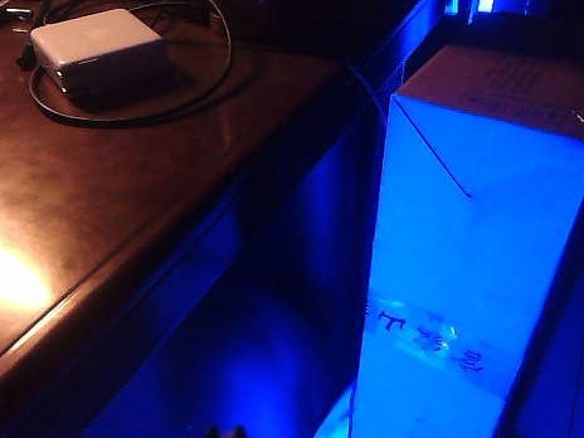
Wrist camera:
(1) From this vantage point, how far off is the spot at (281, 156)?
[A] 0.700 meters
[B] 0.202 meters
[C] 1.306 meters
[D] 0.376 meters
Solution: D
(2) what depth is the tall blue-lit cardboard box @ (475, 280) at
[A] 0.378 meters
[B] 0.185 meters
[C] 0.090 meters
Solution: A
(3) What's the camera's distance to the spot at (504, 295)?
[A] 0.188 meters
[B] 0.374 meters
[C] 0.744 meters
[D] 1.483 meters
Solution: B
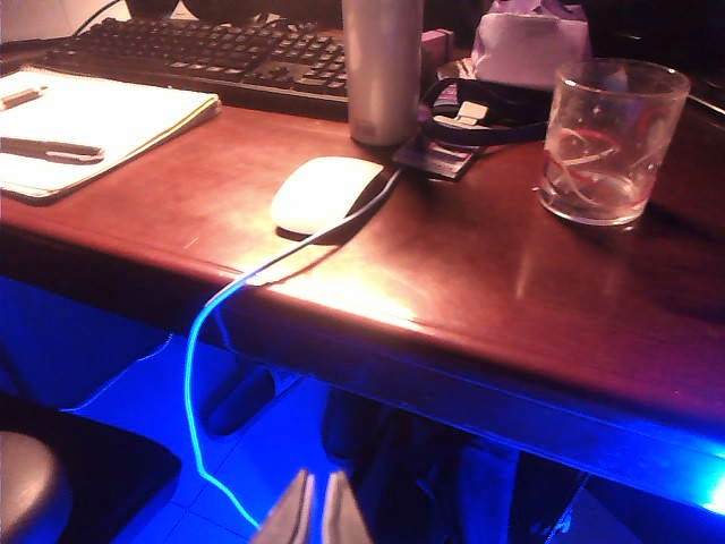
(4) From this vantage point, how far off is the spot at (287, 231)?
[A] 0.359 meters
[B] 0.182 meters
Solution: A
(5) what depth is the white computer mouse @ (329, 196) at
[A] 0.370 meters
[B] 0.244 meters
Solution: A
(6) What's the camera's distance to the tall pale cylindrical bottle @ (384, 67)?
[A] 0.429 meters
[B] 0.918 meters
[C] 1.962 meters
Solution: A
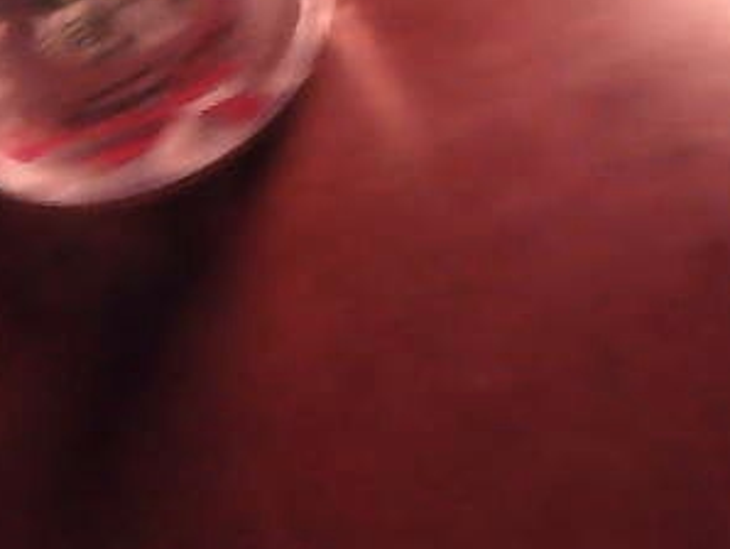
(7) From this vantage point, how far off is the spot at (694, 449)?
[A] 0.082 meters
[B] 0.164 meters
[C] 0.116 meters
Solution: B
(8) what depth is the spot at (96, 351) at
[A] 0.195 meters
[B] 0.053 meters
[C] 0.082 meters
[D] 0.126 meters
Solution: A
(9) What's the camera's distance to the spot at (630, 310)?
[A] 0.083 meters
[B] 0.174 meters
[C] 0.120 meters
Solution: B
